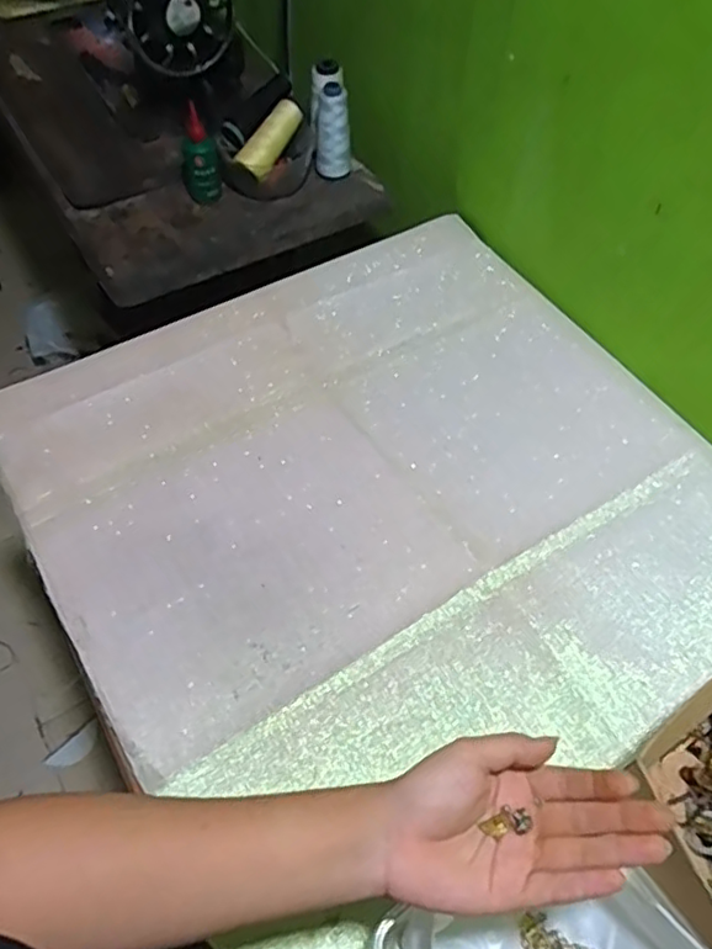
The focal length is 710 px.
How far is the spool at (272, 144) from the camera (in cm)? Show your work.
Endpoints: (299, 107), (247, 170)
Real size ≈ 10.3 cm
Apparent size = sqrt((299 - 247)^2 + (170 - 107)^2) = 82 px
Depth = focal length * real size / apparent size = 710 * 10.3 / 82 = 89.2 cm
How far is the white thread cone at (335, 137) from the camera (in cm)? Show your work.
Endpoints: (333, 81), (333, 180)
Real size ≈ 12.6 cm
Apparent size = 180 - 81 = 99 px
Depth = focal length * real size / apparent size = 710 * 12.6 / 99 = 90.4 cm
